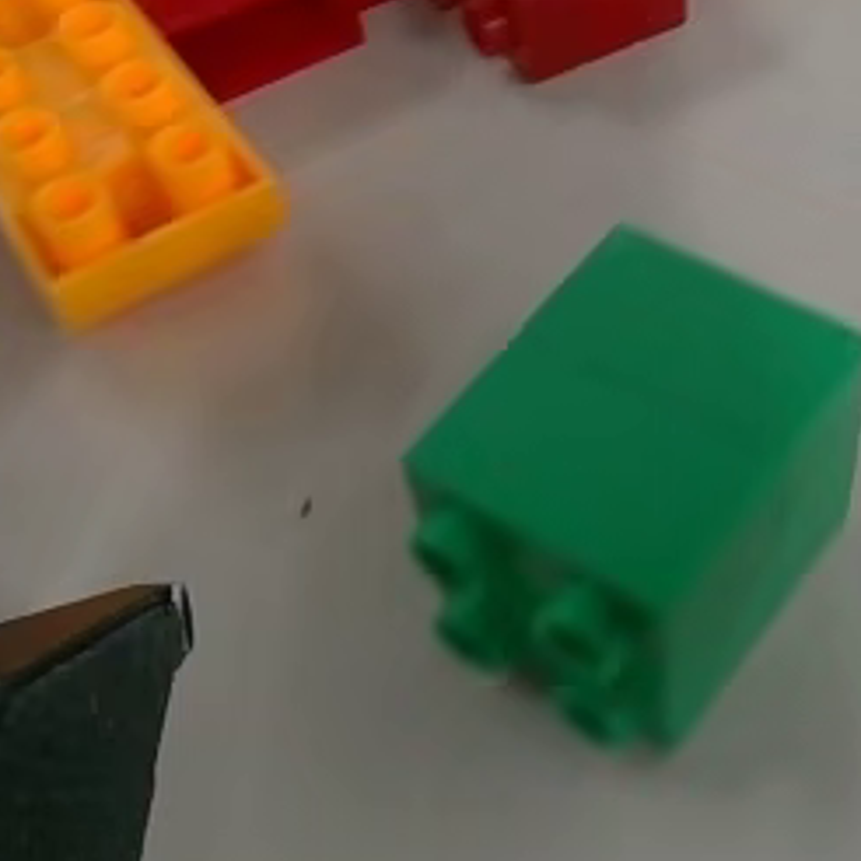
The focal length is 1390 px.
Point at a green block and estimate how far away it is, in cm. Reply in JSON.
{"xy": [631, 484], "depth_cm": 12.9}
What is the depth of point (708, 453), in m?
0.131
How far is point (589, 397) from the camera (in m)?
0.135
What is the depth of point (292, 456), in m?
0.172
